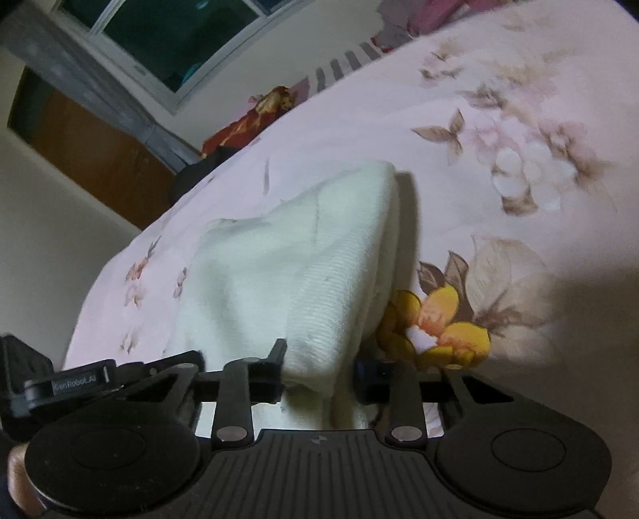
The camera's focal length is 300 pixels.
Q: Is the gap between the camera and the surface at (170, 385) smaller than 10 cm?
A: yes
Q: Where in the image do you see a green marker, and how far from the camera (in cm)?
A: can't see any green marker
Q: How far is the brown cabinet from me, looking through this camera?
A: 164 cm
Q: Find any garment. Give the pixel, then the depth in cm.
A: (288, 256), 18 cm
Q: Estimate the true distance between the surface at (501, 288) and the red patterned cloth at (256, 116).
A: 130 cm
